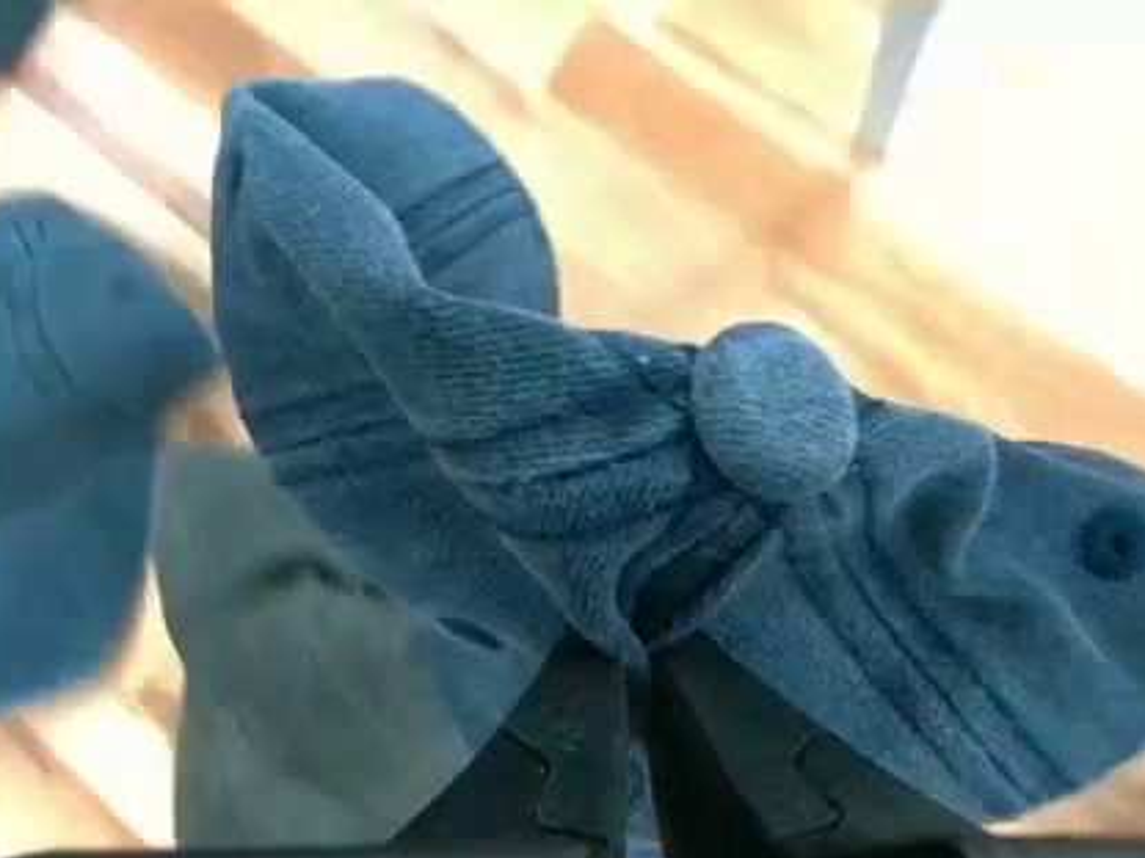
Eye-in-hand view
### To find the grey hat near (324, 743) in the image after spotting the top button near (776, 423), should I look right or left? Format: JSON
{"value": "left"}

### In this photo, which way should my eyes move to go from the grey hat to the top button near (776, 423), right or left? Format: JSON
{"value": "right"}

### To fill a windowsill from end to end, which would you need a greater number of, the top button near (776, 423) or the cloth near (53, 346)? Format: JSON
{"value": "the top button"}

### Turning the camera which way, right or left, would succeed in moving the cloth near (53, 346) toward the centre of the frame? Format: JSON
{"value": "left"}

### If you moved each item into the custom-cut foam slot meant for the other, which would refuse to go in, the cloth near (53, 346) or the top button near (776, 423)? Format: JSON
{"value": "the cloth"}

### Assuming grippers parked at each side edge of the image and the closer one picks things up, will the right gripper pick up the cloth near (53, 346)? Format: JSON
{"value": "no"}

